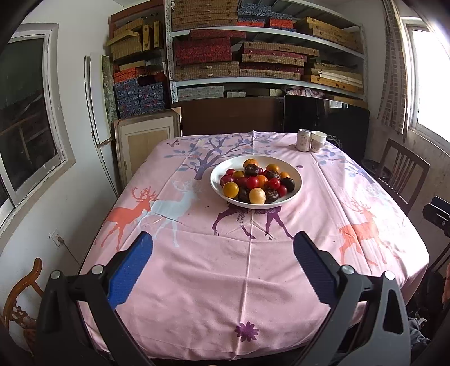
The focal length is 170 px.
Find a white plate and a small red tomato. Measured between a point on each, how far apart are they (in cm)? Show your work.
White plate: pixel (235, 163), depth ≈ 56.5 cm
Small red tomato: pixel (274, 183), depth ≈ 41.5 cm
Gap across the image ≈ 11.0 cm
Depth gap = 56.5 − 41.5 = 15.0 cm
Distance = √(gap across the image² + depth gap²) = √(11.0² + 15.0²) = 18.6 cm
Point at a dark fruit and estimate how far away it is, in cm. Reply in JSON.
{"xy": [288, 182], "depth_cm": 42.3}
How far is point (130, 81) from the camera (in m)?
1.242
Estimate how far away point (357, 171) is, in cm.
51.2
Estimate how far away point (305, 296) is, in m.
0.211
